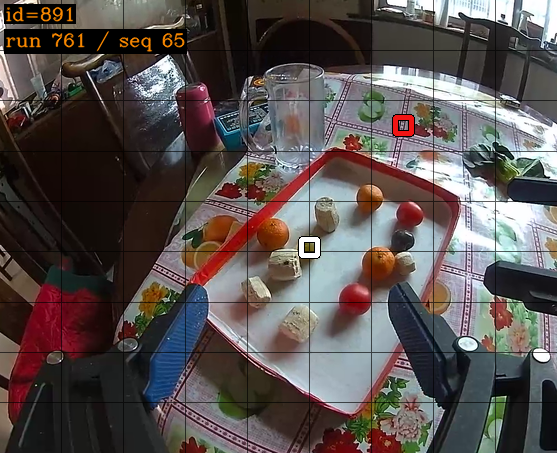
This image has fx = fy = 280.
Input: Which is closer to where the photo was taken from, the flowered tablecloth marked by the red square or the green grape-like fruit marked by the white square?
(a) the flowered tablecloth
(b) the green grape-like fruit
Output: b
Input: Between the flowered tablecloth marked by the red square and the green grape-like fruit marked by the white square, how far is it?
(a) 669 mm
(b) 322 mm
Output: b
